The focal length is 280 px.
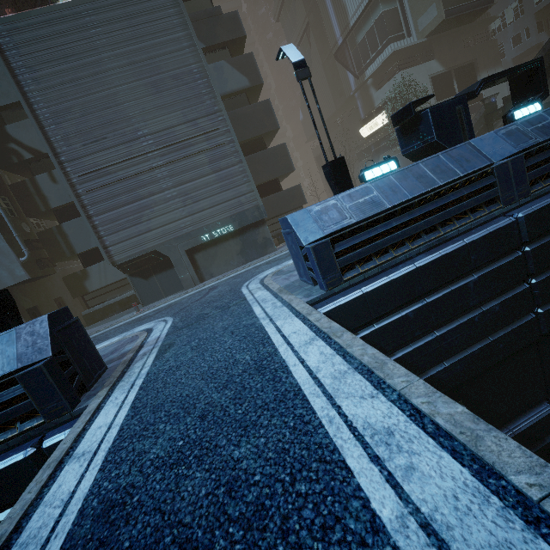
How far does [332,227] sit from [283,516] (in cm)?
557

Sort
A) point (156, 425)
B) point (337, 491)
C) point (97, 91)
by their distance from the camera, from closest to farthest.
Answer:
1. point (337, 491)
2. point (156, 425)
3. point (97, 91)

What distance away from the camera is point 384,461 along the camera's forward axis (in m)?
2.22

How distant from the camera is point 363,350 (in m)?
3.74

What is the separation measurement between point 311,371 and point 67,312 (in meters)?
6.57

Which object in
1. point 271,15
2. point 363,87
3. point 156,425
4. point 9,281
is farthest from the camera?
point 271,15

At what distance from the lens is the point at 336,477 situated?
225cm

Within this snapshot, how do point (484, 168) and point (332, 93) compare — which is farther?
point (332, 93)

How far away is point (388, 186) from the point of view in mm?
7121

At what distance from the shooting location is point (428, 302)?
6777 mm

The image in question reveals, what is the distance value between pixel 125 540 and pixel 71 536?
756 mm

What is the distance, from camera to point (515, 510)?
1.67m

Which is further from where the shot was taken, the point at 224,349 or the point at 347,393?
the point at 224,349

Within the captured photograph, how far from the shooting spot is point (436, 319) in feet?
22.6

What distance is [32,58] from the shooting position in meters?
13.3

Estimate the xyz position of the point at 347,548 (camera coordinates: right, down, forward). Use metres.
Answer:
(0.47, 1.77, 1.78)

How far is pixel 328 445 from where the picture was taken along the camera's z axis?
8.41 ft

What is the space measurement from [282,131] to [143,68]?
72.3 m

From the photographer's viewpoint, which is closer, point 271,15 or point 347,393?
point 347,393

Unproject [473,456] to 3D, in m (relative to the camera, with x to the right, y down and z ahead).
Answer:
(1.46, 1.34, 2.02)

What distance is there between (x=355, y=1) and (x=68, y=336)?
38011 millimetres

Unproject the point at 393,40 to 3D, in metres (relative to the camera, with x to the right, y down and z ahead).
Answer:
(11.41, -22.61, 26.55)

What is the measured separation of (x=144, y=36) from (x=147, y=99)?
3040 millimetres
